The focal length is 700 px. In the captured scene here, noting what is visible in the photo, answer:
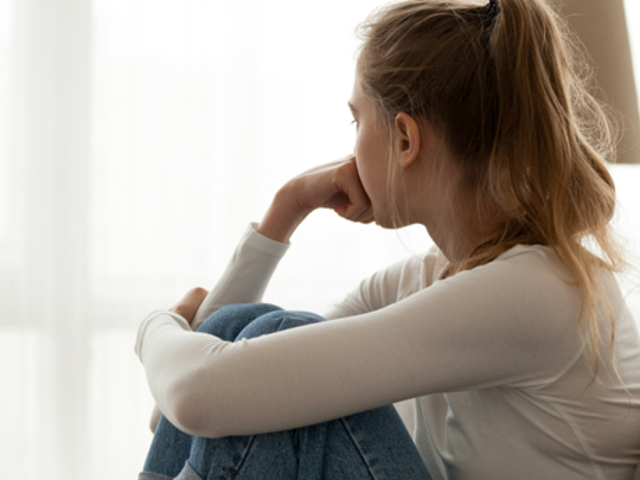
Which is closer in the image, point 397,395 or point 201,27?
point 397,395

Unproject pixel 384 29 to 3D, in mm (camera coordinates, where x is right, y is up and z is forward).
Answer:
(88, 285, 945)

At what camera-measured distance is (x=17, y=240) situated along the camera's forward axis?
6.98ft

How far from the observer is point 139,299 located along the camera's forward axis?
7.15ft

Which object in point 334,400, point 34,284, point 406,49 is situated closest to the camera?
point 334,400

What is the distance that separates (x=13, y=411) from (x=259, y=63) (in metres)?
1.28

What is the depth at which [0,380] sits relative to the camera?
7.02ft

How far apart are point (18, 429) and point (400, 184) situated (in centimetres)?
169

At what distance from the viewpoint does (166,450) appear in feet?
2.97

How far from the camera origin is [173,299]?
2.18 m

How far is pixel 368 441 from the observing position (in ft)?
2.60

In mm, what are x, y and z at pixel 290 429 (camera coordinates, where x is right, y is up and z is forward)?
(-32, -209, 779)

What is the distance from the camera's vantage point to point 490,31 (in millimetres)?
860

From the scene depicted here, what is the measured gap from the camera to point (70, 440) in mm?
2182

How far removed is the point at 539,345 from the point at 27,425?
185 cm

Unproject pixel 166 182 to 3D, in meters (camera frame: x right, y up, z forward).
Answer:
(-0.46, 0.17, 2.18)

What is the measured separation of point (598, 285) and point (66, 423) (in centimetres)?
183

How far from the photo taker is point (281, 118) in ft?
7.28

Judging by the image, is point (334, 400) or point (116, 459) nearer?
point (334, 400)

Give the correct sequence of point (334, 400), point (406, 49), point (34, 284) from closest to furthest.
point (334, 400) → point (406, 49) → point (34, 284)

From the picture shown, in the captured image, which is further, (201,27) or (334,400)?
(201,27)

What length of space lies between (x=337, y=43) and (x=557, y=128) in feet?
4.98

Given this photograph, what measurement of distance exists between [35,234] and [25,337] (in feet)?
0.99
